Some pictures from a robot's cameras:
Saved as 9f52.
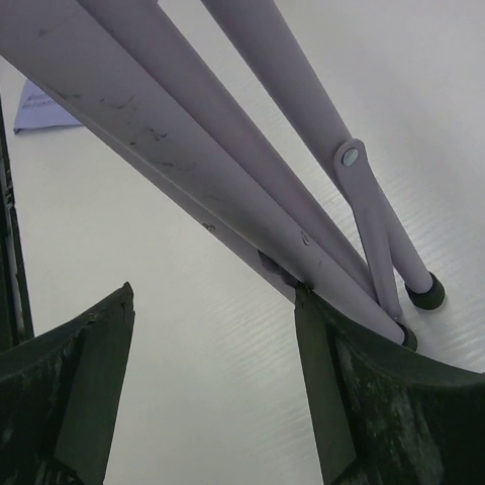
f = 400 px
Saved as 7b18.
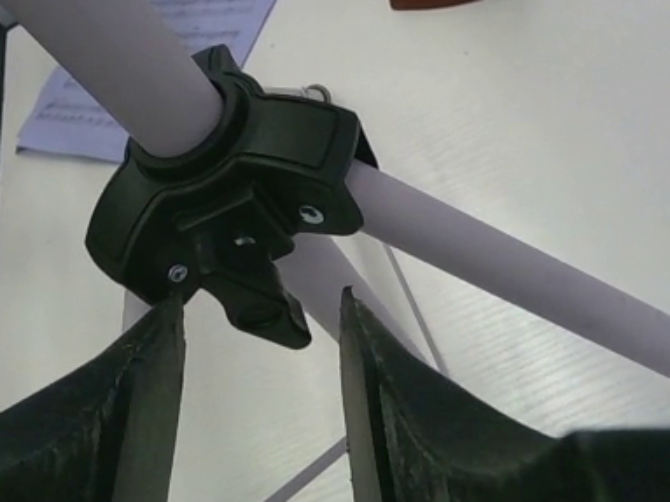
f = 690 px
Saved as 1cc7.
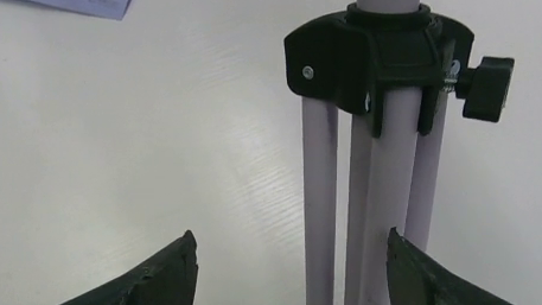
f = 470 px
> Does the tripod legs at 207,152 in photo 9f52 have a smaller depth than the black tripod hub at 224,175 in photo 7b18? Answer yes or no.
Yes
